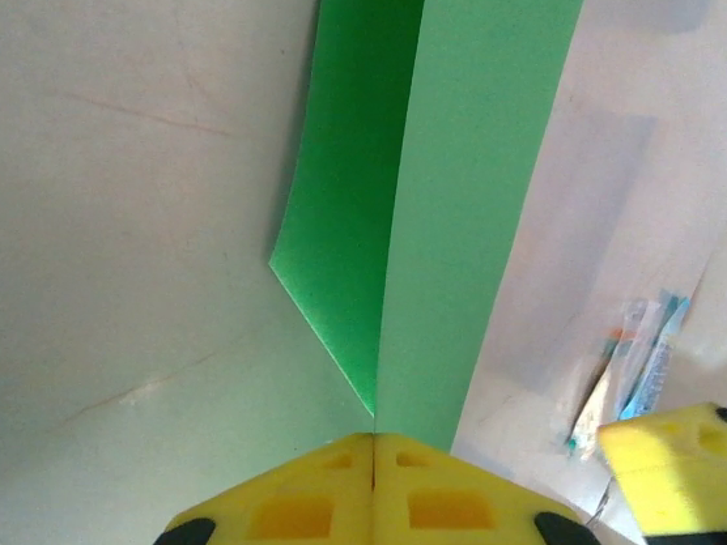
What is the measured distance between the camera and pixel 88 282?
0.077 m

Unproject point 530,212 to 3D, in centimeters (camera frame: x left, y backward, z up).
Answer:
(-5.9, -18.1, 2.1)

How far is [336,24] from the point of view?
90 mm

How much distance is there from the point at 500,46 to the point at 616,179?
0.137 m

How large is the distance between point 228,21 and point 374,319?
7.9 cm

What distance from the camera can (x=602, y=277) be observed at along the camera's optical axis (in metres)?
0.278

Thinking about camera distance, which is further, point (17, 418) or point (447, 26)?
point (447, 26)

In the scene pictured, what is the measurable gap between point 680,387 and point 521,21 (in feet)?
2.114

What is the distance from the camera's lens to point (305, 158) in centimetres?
9.7

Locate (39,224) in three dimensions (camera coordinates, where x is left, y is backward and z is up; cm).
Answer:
(4.4, -6.9, 0.7)

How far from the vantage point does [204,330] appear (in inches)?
3.76

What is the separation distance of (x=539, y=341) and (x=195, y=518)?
0.665 ft

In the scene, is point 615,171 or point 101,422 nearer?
point 101,422

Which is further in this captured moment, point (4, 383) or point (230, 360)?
point (230, 360)

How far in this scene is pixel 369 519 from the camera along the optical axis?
63 mm

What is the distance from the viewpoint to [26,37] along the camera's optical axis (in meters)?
0.061

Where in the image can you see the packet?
(633, 362)

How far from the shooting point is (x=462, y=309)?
168mm
